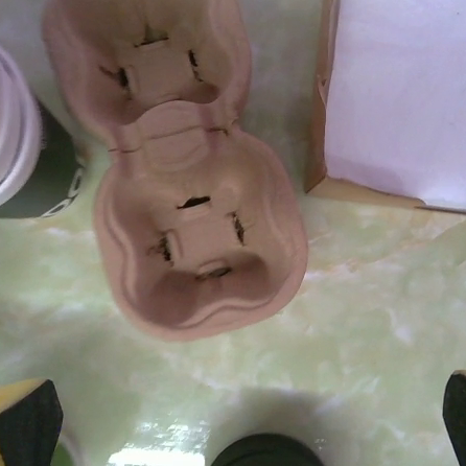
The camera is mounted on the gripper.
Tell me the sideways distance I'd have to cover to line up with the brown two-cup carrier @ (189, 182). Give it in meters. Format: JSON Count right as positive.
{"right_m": -0.033}
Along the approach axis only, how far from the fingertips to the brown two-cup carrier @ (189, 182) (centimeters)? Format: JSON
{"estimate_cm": 15.5}
